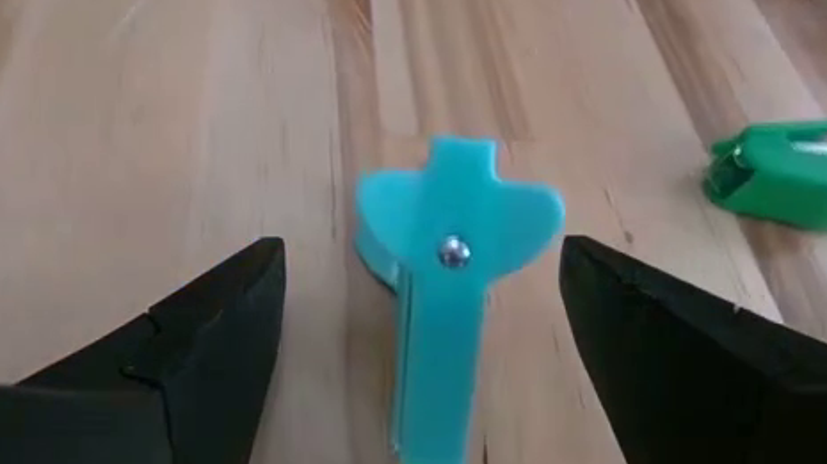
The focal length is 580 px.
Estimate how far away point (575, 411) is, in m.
0.113
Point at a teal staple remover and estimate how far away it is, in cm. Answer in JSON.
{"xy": [441, 285], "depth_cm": 9.1}
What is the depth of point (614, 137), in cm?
15.3
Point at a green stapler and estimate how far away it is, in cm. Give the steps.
Location: (802, 171)
Edge pixels: (802, 121), (802, 230)
Size in pixels = 230 - 121 = 109 px
True size ≈ 2.7 cm
Distance = focal length * true size / size in pixels = 580 * 2.7 / 109 = 14.4 cm
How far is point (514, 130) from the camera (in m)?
0.151
